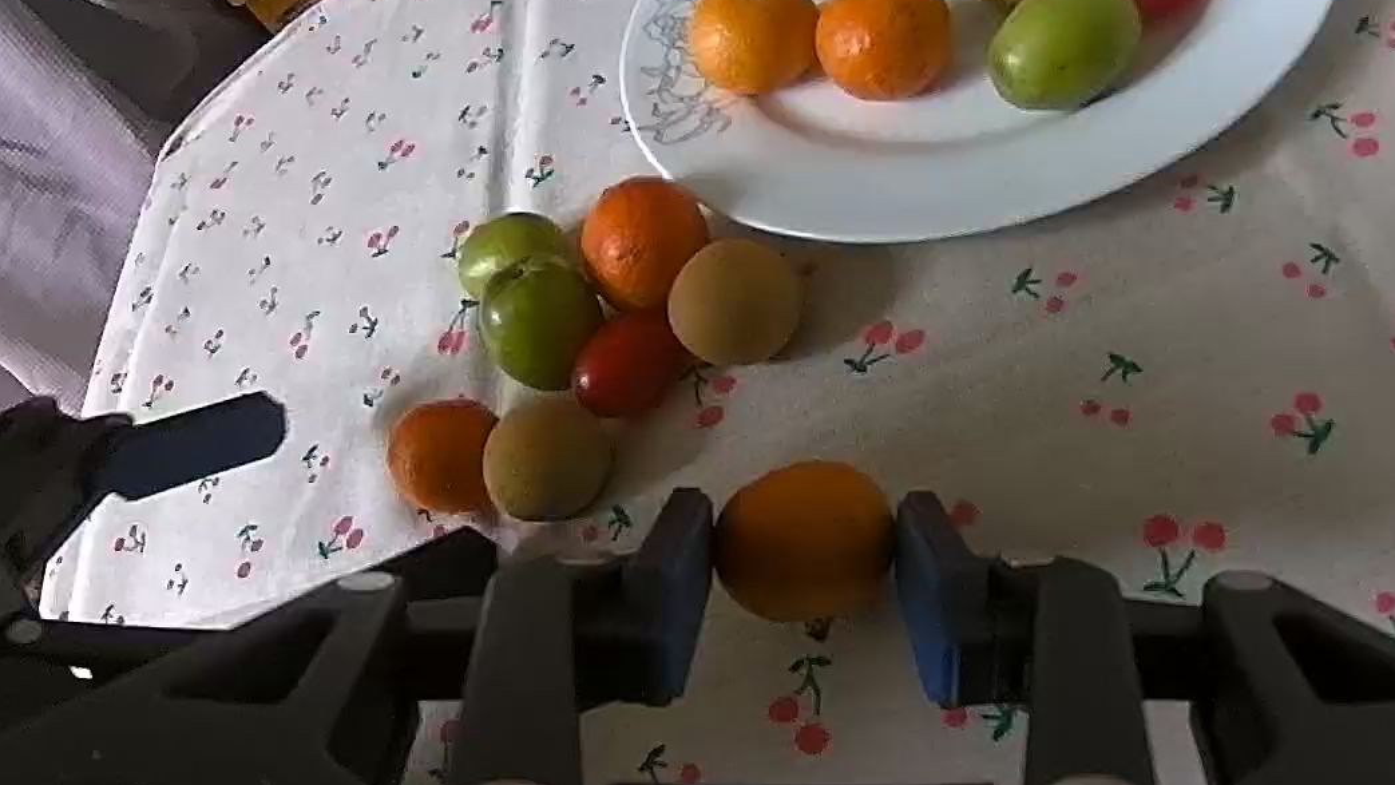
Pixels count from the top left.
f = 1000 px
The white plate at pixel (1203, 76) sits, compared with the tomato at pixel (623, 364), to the right in the photo.
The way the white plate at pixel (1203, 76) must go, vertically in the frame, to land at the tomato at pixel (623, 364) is down.
